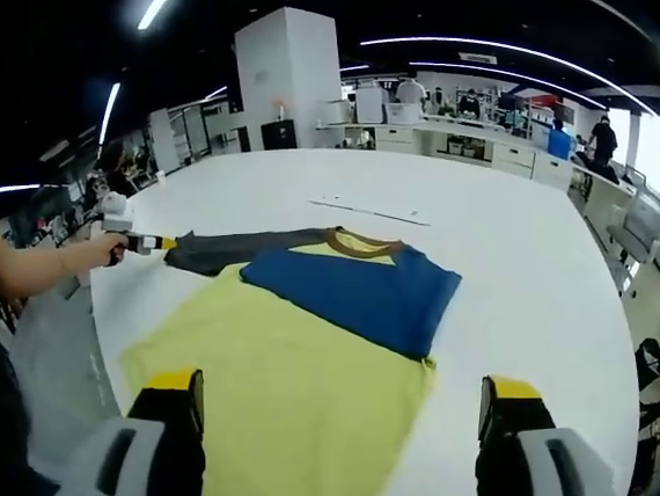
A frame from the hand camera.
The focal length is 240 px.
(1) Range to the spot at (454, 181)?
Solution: Its depth is about 66.5 centimeters.
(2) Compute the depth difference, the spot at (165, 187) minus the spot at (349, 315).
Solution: I'd say 91.2 centimeters.
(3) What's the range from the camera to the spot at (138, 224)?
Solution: Roughly 73.8 centimeters.
